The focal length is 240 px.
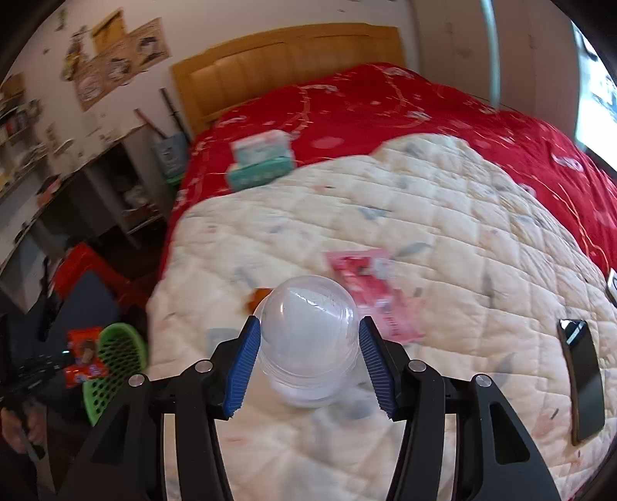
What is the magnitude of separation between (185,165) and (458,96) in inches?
70.75

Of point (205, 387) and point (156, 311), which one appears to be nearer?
point (205, 387)

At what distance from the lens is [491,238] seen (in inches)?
10.70

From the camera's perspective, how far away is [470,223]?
30.3 cm

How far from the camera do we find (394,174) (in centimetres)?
43.3

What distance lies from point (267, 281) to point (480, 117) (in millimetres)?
1169

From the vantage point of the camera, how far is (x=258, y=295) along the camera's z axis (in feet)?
0.884

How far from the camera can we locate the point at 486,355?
172 mm

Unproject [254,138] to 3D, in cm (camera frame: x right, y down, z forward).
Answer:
(-11.9, -27.7, 46.9)

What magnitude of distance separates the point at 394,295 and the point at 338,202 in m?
0.200

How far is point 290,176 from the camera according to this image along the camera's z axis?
47.4 centimetres

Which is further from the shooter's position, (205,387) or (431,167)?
(431,167)

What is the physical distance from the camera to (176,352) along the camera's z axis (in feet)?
0.767

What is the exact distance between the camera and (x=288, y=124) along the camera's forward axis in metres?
0.851

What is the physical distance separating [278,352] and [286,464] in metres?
0.119

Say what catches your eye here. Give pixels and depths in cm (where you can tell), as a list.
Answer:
- clear plastic dome cup (309,339)
- black phone (582,378)
- pink wrapper (370,285): 24.6 cm
- small orange scrap (257,296)
- white quilt (444,239): 28.7 cm

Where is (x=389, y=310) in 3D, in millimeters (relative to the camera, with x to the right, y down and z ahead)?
(84, 49, 231)
